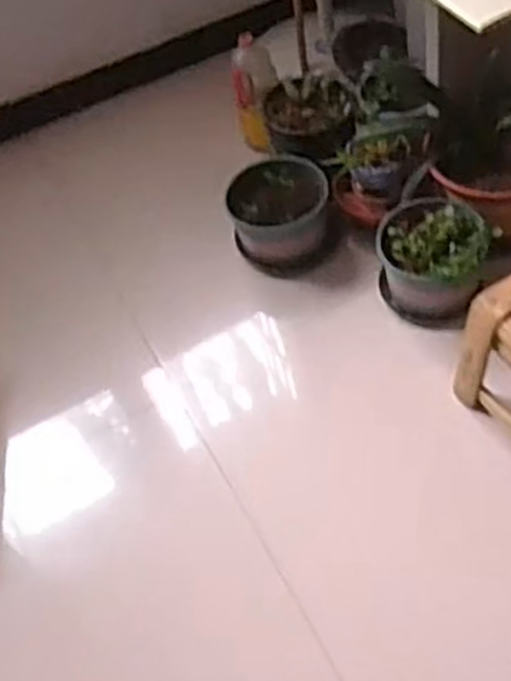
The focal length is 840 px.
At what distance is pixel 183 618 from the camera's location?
1423mm

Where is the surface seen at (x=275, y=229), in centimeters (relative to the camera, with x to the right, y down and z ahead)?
(4.5, -22.5, 169.2)

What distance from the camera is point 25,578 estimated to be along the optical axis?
150.4cm

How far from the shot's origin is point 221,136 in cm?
219.6

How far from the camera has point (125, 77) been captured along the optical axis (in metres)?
2.179

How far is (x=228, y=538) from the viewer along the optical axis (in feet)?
4.794

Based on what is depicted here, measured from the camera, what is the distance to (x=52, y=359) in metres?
2.242

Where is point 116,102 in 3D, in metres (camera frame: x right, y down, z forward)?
(-0.351, -0.622, 2.222)

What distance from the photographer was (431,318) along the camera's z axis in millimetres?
1598

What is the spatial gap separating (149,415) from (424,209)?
4.881ft

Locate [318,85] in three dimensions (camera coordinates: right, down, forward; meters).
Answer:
(0.134, -0.534, 1.724)

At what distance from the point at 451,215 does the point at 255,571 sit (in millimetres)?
723

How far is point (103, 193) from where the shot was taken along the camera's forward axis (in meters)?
2.246

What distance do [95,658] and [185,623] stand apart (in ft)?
0.515

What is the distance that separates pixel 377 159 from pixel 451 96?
0.188 metres

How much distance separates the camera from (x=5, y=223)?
7.206 feet
